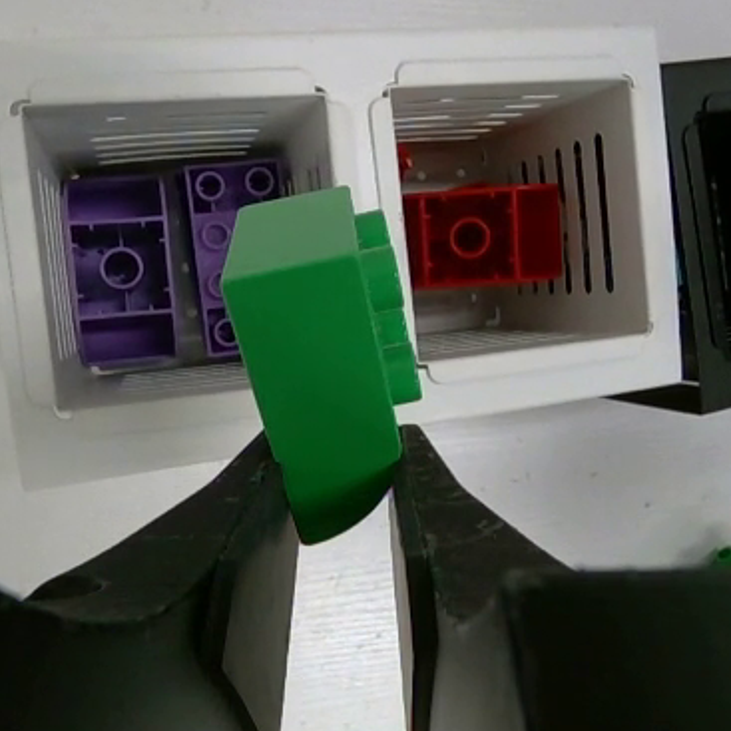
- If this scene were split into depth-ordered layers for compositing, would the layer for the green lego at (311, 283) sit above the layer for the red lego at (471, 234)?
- yes
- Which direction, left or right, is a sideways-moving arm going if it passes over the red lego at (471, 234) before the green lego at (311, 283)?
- left
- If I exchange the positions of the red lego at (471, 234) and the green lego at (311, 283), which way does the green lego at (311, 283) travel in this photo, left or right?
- right
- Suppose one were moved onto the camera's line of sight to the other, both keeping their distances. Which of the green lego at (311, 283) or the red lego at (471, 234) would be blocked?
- the red lego
